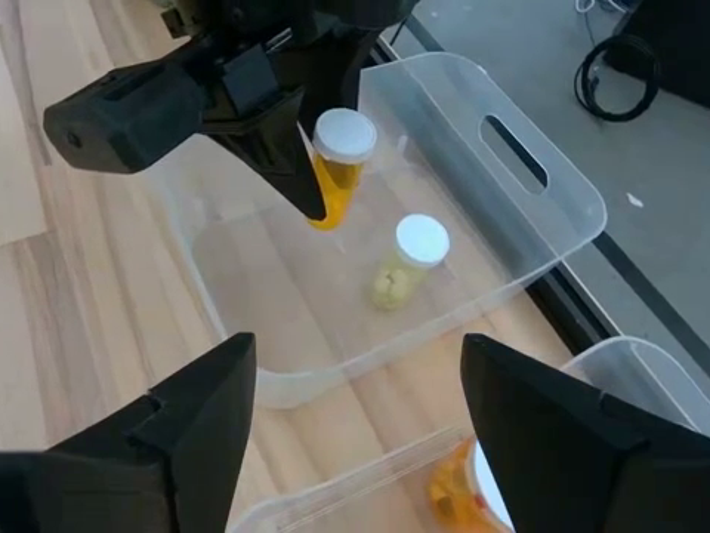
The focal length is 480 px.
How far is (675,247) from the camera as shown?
1.507 metres

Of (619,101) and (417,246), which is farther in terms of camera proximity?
(619,101)

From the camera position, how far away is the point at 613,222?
4.971ft

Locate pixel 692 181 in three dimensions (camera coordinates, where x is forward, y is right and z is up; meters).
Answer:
(1.680, 1.127, 0.284)

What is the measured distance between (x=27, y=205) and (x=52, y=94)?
97 mm

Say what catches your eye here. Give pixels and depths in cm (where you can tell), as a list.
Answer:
- amber medicine bottle (337, 168): 21.2 cm
- clear bin (522, 193)

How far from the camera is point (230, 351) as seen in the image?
9.2 cm

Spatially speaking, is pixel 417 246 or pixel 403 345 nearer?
pixel 417 246

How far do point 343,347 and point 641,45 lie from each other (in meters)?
1.918

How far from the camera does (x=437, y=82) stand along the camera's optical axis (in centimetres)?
29.7

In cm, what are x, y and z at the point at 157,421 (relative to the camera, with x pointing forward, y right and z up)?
(6.3, -2.7, -2.1)

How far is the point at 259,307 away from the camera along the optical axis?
0.878 feet

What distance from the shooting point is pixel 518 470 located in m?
0.085

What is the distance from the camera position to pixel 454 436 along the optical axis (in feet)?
0.827

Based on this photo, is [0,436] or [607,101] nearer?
[0,436]

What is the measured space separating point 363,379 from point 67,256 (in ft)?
0.589

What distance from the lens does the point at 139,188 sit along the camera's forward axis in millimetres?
293

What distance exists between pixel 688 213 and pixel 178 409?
187.9 centimetres
